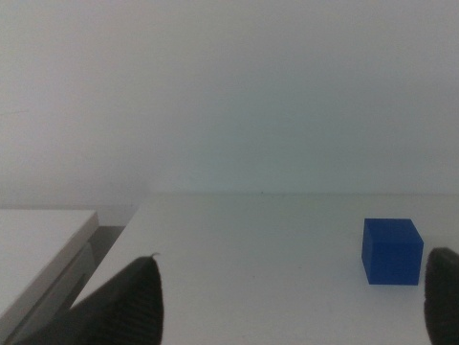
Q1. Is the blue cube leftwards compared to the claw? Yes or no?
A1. no

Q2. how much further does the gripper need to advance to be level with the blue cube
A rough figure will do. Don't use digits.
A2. twenty-eight centimetres

